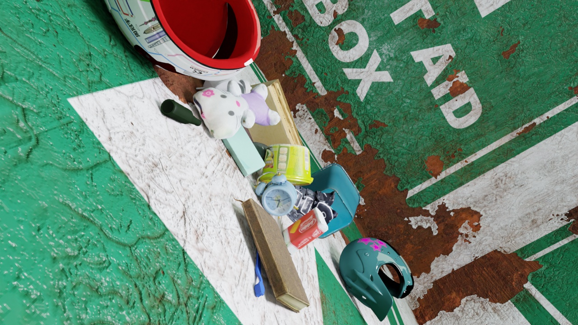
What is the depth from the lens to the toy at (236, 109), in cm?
100.9
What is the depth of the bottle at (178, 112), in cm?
82.2
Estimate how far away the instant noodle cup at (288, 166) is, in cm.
112.7
